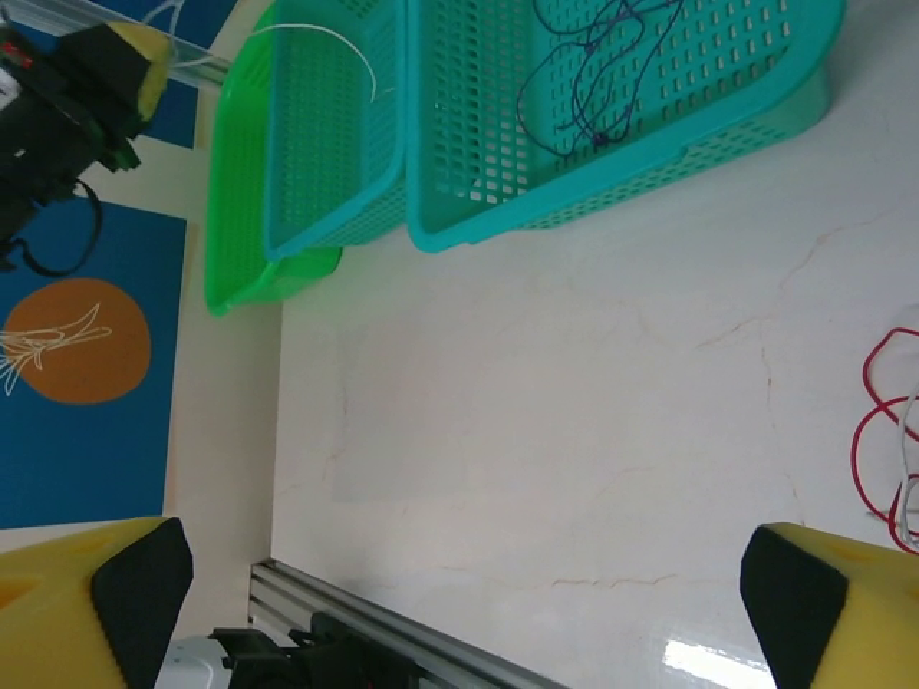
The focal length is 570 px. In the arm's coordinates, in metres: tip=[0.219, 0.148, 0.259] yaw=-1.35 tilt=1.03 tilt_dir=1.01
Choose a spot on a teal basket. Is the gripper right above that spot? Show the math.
Teal basket: at (715, 115)
Where the gripper would land: (891, 486)
Error right in the image ≈ -0.016 m
Error up in the image ≈ 0.147 m
Image right, in the arm's axes = (cos(yaw), sin(yaw)) = (cos(-1.35), sin(-1.35)) = (0.219, -0.976)
Image up, in the arm's axes = (-sin(yaw), cos(yaw)) = (0.976, 0.219)
Move = error right * image right + error up * image up = -0.016 * (0.219, -0.976) + 0.147 * (0.976, 0.219) = (0.140, 0.048) m
Target = tip + move = (0.219, 0.148) + (0.140, 0.048) = (0.359, 0.196) m
Length of the move = sqrt(0.140^2 + 0.048^2) = 0.148 m
Lined up (within 0.02 m)? 0.148 >= 0.02, so no
